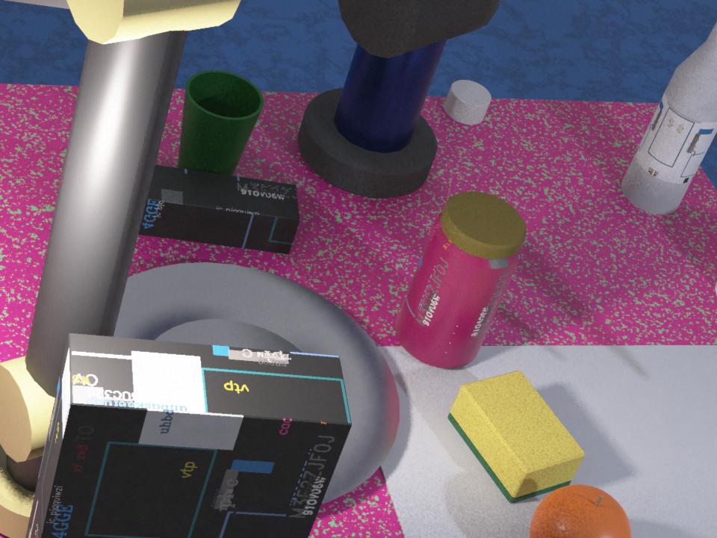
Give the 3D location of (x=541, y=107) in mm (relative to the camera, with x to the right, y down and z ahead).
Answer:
(187, -165, 1693)

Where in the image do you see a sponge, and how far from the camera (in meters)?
[515,436], 1.270 meters

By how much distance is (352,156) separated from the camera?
148.7cm

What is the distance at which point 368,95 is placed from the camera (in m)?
1.466

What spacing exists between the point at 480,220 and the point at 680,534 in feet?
0.956

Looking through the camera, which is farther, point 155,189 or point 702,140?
point 702,140

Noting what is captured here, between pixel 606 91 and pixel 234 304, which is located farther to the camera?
pixel 606 91

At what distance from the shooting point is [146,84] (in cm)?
89.5

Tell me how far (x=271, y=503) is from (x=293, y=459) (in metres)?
0.042

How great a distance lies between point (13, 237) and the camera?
1344 millimetres

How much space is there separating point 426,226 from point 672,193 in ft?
0.854

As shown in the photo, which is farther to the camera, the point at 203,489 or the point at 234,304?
the point at 234,304

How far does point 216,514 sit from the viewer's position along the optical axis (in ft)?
3.359

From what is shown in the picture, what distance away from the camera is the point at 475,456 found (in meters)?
1.297

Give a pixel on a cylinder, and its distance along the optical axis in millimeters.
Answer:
(467, 101), 1619 millimeters

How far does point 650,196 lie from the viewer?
1.595 metres

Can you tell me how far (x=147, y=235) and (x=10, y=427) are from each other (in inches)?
13.56

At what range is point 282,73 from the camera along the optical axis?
2.816m

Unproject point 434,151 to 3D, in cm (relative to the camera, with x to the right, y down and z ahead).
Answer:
(7.0, -10.9, 152.9)
